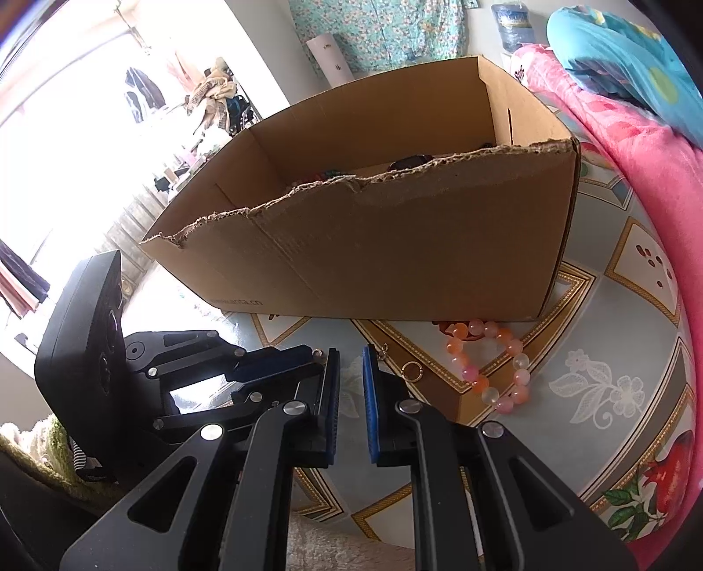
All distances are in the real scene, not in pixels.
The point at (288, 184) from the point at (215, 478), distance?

38.0 centimeters.

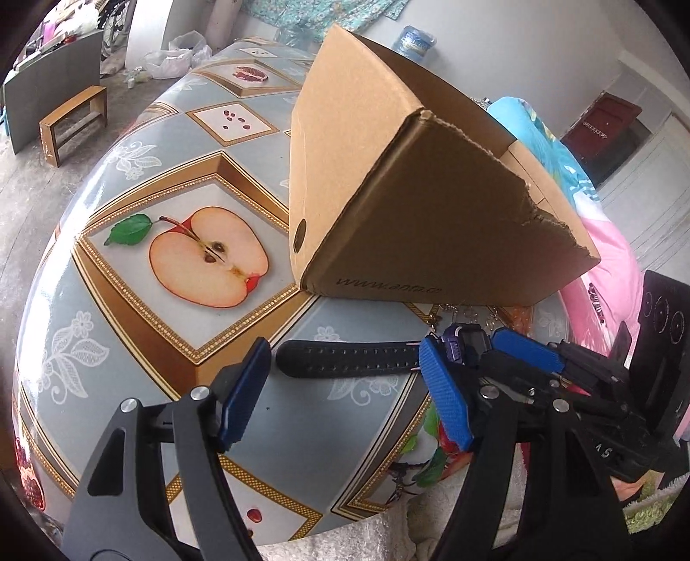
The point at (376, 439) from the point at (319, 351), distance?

6.0 centimeters.

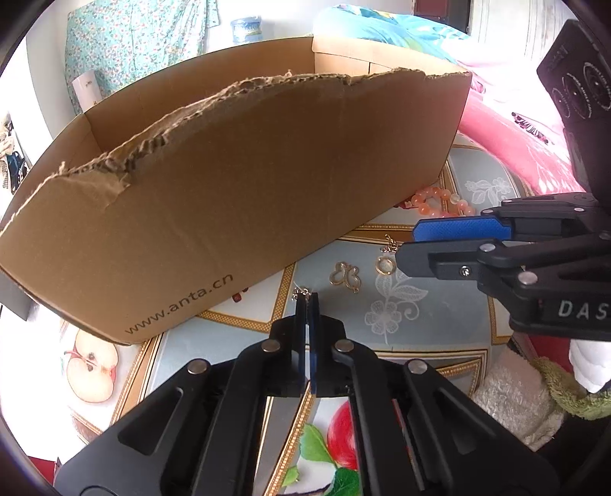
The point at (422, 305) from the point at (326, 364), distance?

8.6 centimeters.

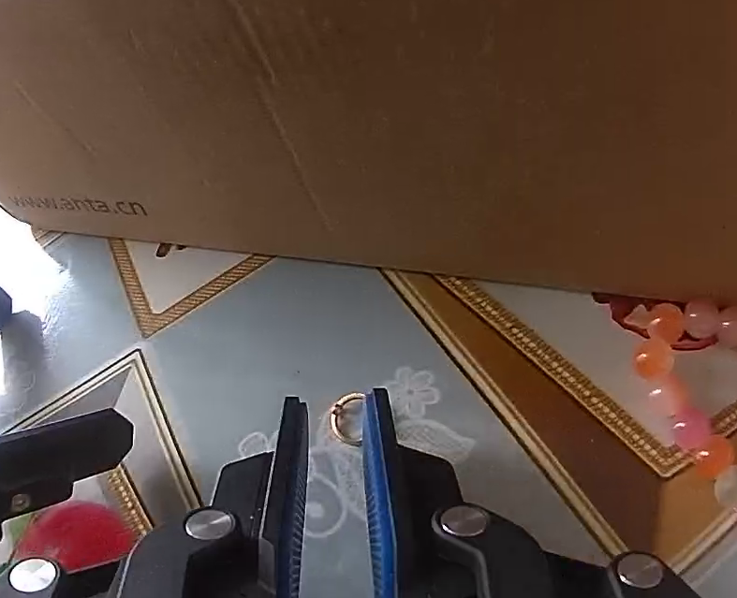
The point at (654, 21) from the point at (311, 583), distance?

13.0 centimeters.

